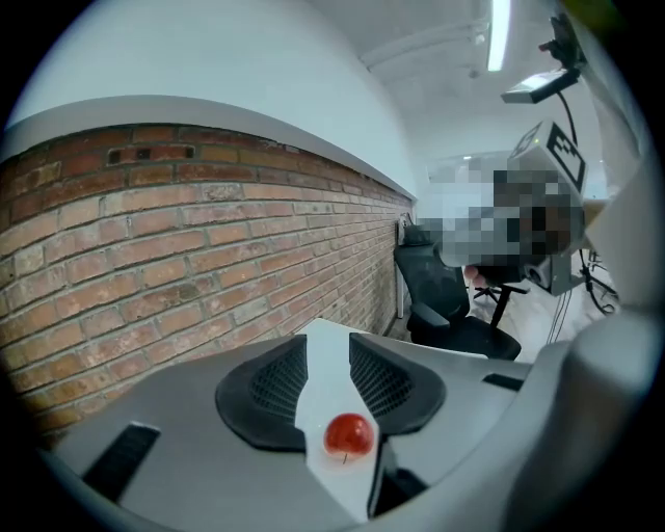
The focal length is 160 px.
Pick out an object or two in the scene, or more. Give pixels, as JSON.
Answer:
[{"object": "apple", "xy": [348, 435]}]

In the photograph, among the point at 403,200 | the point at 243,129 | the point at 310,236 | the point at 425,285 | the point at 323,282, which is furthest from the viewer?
the point at 403,200

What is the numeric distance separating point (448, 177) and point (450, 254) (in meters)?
4.011

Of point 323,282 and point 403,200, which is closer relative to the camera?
point 323,282

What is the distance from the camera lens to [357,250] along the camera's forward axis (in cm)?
89.7

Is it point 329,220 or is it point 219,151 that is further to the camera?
point 329,220

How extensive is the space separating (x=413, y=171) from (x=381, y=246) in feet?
5.801

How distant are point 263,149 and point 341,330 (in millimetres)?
660

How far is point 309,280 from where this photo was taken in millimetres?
589

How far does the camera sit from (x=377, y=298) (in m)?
1.156

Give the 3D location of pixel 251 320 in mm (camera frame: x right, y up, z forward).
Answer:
(-230, -171, 407)

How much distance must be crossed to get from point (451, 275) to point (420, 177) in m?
2.314

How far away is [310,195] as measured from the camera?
23.30 inches

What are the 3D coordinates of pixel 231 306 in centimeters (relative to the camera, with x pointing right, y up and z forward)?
(-26.5, -11.8, 36.3)

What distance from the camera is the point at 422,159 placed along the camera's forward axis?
89.79 inches

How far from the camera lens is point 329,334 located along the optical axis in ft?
1.656

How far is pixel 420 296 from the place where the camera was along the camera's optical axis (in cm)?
88.7

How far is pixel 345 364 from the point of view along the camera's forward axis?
0.369 m
